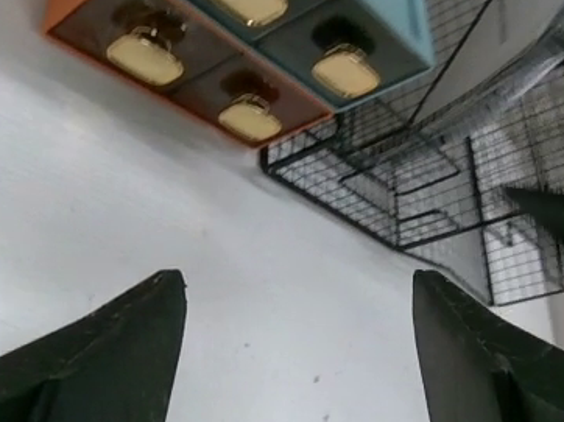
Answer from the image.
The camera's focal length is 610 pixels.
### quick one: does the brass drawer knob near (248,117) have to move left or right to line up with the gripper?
right

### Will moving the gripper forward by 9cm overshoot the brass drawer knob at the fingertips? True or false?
False.

